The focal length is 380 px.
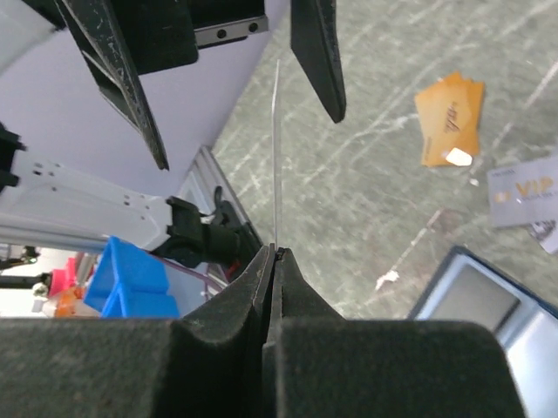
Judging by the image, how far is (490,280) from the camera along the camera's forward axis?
0.312 metres

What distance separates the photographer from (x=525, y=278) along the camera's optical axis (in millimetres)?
303

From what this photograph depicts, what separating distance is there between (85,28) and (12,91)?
60.5cm

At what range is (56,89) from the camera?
66.1cm

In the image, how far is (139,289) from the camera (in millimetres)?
753

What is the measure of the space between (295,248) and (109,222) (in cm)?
24.5

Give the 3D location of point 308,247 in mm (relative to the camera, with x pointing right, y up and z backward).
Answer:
(40, -53, -515)

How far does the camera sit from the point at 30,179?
1.336 feet

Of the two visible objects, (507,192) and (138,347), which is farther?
(507,192)

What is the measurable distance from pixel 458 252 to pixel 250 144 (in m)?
0.437

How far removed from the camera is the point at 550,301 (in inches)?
11.24

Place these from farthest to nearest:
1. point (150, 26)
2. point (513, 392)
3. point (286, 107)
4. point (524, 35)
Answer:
point (286, 107)
point (524, 35)
point (150, 26)
point (513, 392)

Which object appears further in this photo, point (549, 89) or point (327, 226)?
point (327, 226)

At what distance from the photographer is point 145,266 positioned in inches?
31.61

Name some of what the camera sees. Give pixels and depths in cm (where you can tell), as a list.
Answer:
- silvery-white credit card [276,148]
- card holder [516,340]: 29.0 cm

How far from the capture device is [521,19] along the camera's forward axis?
1.148 feet

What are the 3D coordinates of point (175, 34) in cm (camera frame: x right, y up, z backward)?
(-5.7, 9.7, -21.1)

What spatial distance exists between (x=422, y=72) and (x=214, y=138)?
0.524 metres
